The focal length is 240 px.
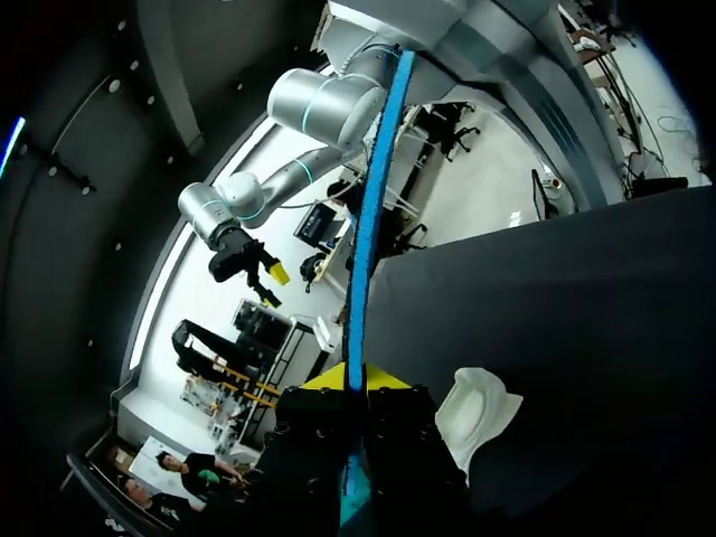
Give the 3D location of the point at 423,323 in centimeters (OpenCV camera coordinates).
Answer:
(17.3, 12.8, 58.5)

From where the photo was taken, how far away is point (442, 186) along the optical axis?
274.1 centimetres

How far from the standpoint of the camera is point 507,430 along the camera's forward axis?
0.239 meters

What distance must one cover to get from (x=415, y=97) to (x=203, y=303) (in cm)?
324.3

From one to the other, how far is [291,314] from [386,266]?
7.735 ft

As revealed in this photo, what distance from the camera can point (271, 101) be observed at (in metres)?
0.300

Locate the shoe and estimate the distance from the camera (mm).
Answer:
(476, 408), 252 mm

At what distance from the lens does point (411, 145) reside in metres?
3.754

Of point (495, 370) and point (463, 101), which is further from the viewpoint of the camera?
point (463, 101)

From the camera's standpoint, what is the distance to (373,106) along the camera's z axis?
1.016 ft

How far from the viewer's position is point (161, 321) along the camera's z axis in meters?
2.446

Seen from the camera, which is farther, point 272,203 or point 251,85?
point 251,85

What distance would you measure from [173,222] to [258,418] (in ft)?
9.746

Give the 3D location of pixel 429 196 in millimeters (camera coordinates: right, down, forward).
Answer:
(984, -1055, 2982)

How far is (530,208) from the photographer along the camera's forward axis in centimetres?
126.9

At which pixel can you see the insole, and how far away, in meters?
(368, 213), 0.075 meters

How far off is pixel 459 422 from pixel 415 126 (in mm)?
3923

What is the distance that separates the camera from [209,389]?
2628mm

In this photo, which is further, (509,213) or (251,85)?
(251,85)
